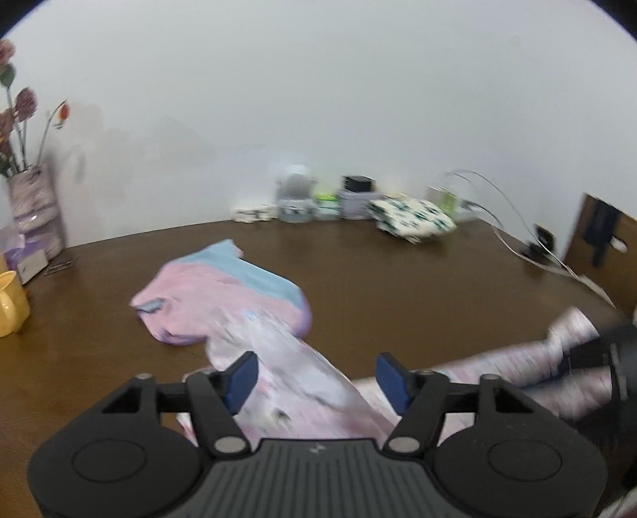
Input: When you look at this picture and think about how far things are from the camera, which would you say is nearer, the spot at <244, 166> or the spot at <142, 262>?
Output: the spot at <142, 262>
Input: Range to the spot at <456, 388>?
Output: 87 mm
Input: need distance the spot at <456, 388> to the spot at <142, 262>
Output: 476 mm
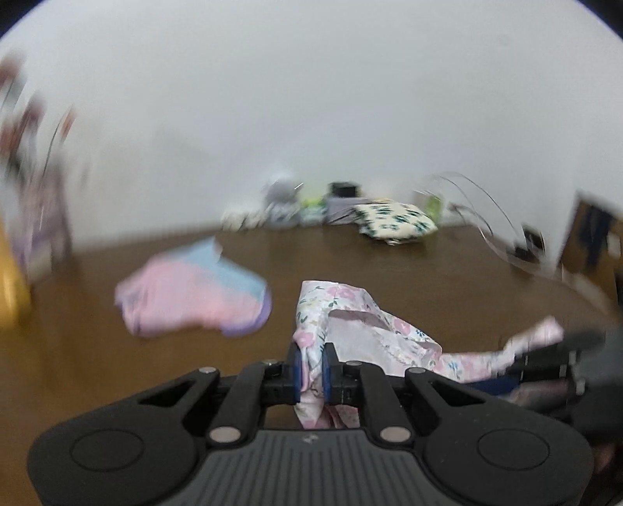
Input: When you look at this picture and think about how far things are from the camera, which would you say is nearer, the spot at <166, 144> or the spot at <438, 322>?
Output: the spot at <438, 322>
Input: Range to the spot at <284, 116>?
Output: 631 mm
Input: need distance the spot at <456, 475> to the spot at <284, 116>
Output: 744 mm
